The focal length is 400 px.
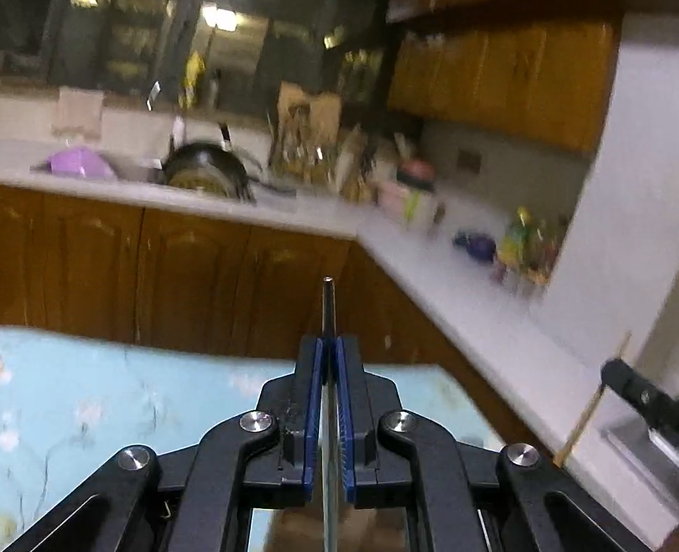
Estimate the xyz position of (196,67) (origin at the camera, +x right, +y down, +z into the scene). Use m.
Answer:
(-0.592, -0.856, 1.408)

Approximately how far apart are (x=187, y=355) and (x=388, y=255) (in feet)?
2.681

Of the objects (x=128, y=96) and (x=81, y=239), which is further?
(x=128, y=96)

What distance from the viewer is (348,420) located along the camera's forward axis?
8.3 centimetres

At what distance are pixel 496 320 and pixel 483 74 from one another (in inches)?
33.00

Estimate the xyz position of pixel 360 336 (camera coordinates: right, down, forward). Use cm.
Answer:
(6.6, 19.1, 125.1)

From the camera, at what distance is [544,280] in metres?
1.027

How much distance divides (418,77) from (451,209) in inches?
24.16

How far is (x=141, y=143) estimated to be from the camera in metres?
1.476

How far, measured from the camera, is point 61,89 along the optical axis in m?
1.245

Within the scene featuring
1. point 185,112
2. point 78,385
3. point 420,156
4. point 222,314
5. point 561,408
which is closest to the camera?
point 78,385

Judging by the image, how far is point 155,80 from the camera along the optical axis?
151.0 cm

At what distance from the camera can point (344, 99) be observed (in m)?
1.829

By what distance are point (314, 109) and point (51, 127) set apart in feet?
3.864

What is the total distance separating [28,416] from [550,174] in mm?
1524

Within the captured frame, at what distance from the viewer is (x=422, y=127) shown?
2029mm

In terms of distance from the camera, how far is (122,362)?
0.510 metres

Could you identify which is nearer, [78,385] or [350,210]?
[78,385]

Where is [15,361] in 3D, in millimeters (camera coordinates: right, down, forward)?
(-454, 132, 412)

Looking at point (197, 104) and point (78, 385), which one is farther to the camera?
point (197, 104)

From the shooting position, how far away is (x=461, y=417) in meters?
0.622

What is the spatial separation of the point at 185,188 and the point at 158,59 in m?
0.800

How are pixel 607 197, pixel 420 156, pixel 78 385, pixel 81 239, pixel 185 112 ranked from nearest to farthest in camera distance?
pixel 78 385
pixel 607 197
pixel 81 239
pixel 185 112
pixel 420 156
